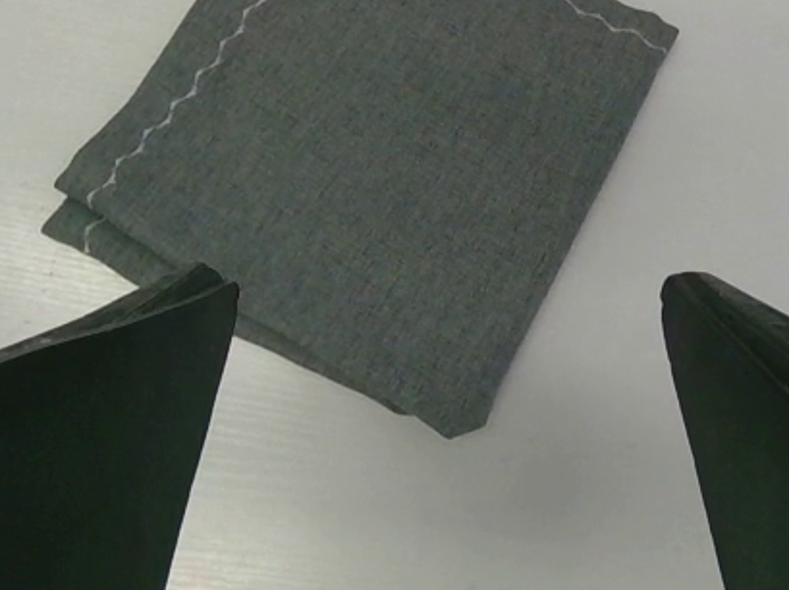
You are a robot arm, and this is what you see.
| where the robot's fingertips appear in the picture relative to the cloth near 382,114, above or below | Below |
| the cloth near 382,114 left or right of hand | Left |
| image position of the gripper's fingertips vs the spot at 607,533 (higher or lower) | Higher |
